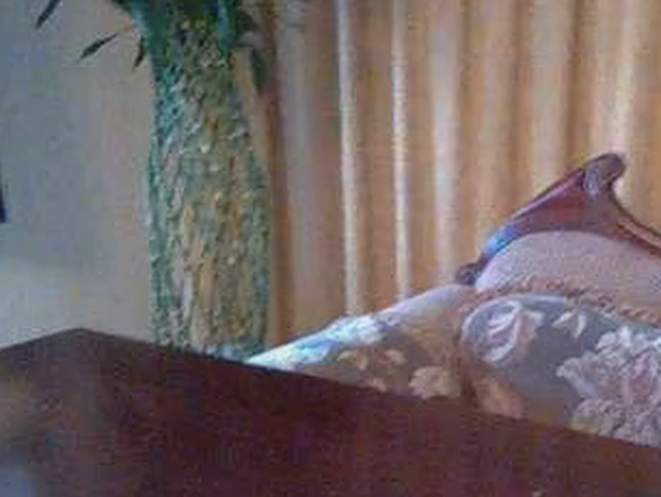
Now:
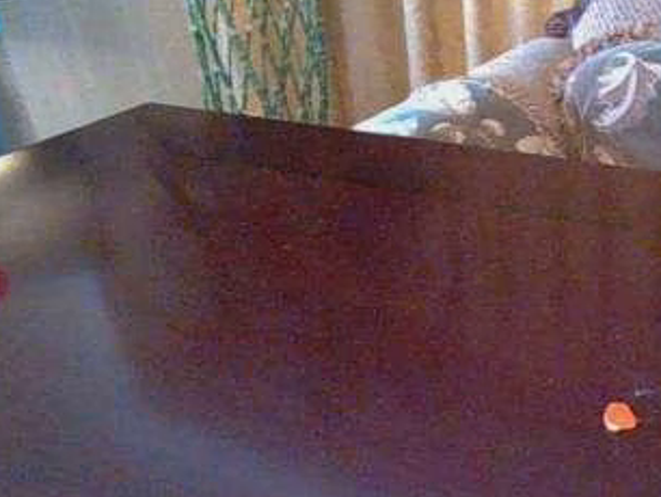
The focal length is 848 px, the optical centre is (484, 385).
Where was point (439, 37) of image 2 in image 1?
[375, 273]
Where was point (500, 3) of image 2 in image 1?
[428, 249]
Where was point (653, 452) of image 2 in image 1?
out of view
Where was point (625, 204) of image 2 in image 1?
[398, 422]
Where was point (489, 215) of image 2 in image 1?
[300, 425]
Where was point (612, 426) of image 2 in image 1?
out of view
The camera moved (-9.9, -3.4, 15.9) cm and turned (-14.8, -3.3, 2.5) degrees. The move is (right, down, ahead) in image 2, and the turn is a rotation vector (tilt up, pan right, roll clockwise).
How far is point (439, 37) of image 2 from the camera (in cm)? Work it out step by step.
Match in image 1: (375, 273)
Lens distortion: small
With the camera's turn undone = (375, 273) rotated by (14.8, 3.3, -2.5) degrees = (409, 43)
Shift in x = 409 - 439 = -30 px
Pixels from centre = 409 - 484 = -75 px
Depth = (focal length * move right - pixels from centre * move ahead) / shift = (848 * (-9.9) - (-75) * 15.9) / (-30) = (-8395.2 - (-1192.5)) / (-30) = -7202.7 / (-30) = 240.1 cm
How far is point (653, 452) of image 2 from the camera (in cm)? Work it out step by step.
Match in image 1: out of view, so can't triangulate
Estimated depth ≈ 27.0 cm
